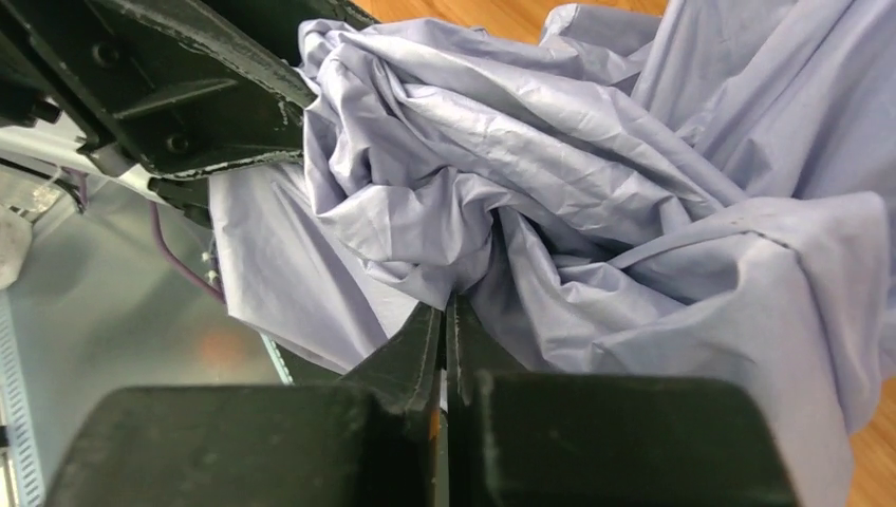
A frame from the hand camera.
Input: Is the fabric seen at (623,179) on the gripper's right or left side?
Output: right
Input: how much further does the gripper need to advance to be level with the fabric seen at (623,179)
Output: 7 millimetres
